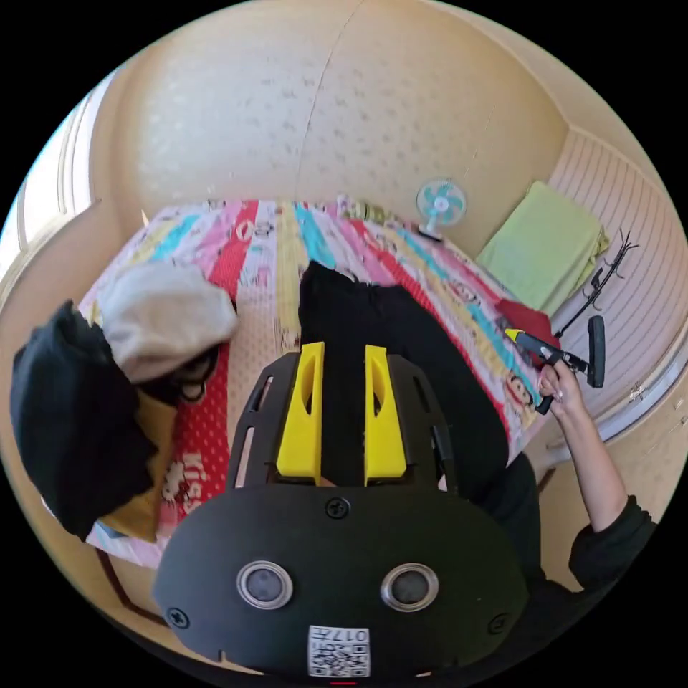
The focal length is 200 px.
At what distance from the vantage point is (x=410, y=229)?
4.392 ft

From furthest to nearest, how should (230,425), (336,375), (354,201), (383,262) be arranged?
1. (354,201)
2. (383,262)
3. (336,375)
4. (230,425)

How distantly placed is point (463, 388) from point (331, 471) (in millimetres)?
377

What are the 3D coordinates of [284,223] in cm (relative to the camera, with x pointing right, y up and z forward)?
(-30.1, 60.2, 82.3)

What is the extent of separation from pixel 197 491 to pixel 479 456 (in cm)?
52.6

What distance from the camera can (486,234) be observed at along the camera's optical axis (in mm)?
1699

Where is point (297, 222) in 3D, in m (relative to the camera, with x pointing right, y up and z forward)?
(-0.249, 0.642, 0.876)

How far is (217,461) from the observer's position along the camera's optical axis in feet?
0.786

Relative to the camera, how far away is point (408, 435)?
0.236 ft

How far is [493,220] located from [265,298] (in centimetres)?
243.9

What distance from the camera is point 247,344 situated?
38.7 cm

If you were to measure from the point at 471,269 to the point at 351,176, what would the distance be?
1.061 metres

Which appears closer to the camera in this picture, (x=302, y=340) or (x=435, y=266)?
(x=302, y=340)

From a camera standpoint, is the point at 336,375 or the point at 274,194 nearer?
the point at 336,375

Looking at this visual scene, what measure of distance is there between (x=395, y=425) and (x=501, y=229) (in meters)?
2.637

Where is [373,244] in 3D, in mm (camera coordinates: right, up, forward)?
(133, 537, 932)

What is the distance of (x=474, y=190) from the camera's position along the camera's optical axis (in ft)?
4.191

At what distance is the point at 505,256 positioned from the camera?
1624mm

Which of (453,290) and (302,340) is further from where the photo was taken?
(453,290)

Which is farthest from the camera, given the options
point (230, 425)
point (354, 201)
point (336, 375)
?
point (354, 201)

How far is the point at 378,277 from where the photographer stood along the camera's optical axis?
71.6cm

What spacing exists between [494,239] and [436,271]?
1632mm

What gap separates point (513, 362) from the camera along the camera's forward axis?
0.638m
